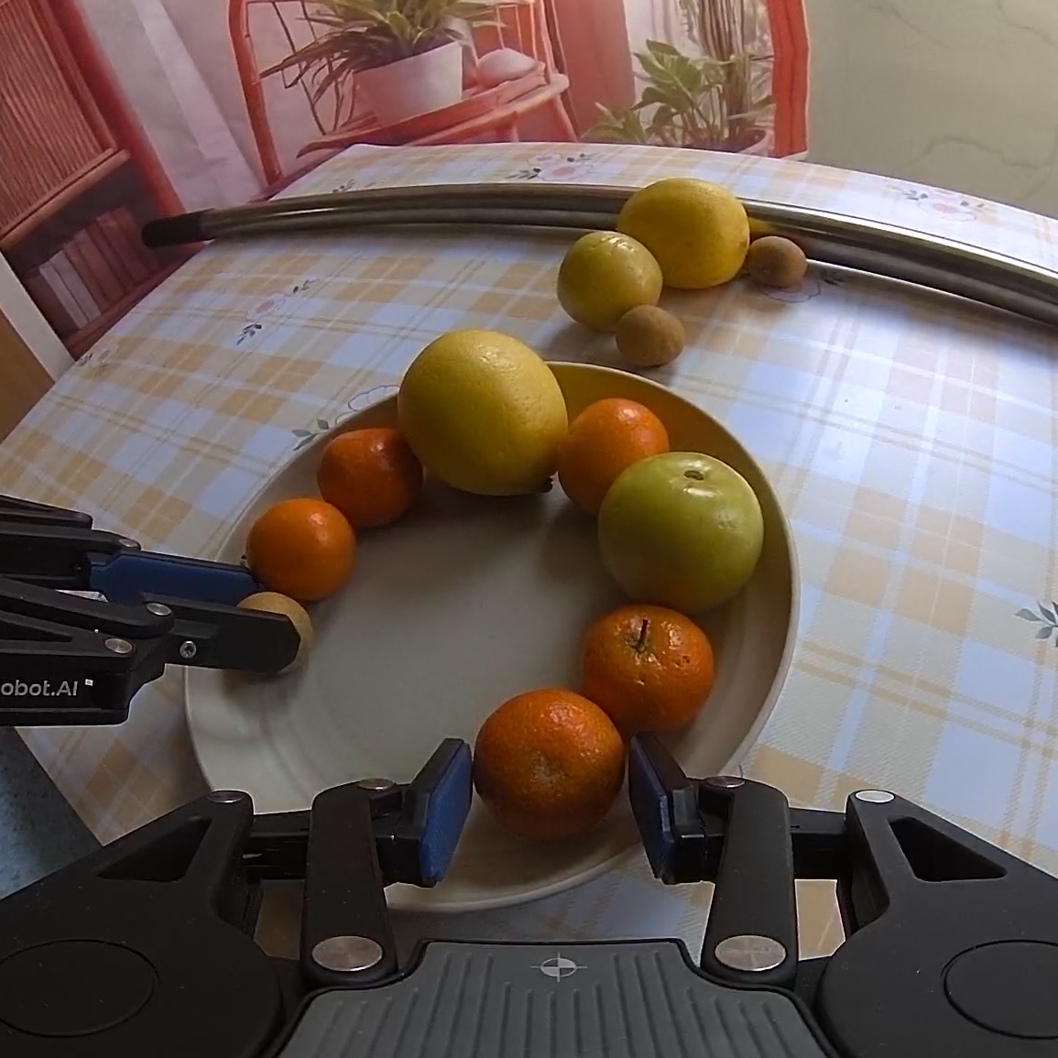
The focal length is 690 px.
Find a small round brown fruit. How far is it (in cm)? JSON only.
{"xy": [650, 334], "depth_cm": 26.4}
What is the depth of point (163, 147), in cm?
54.4
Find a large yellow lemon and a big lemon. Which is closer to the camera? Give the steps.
Large yellow lemon: pixel (609, 272), depth ≈ 26.7 cm
Big lemon: pixel (482, 409), depth ≈ 21.3 cm
Comparison: 21.3 < 26.7
Answer: big lemon
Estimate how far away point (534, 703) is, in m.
0.14
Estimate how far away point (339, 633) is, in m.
0.23
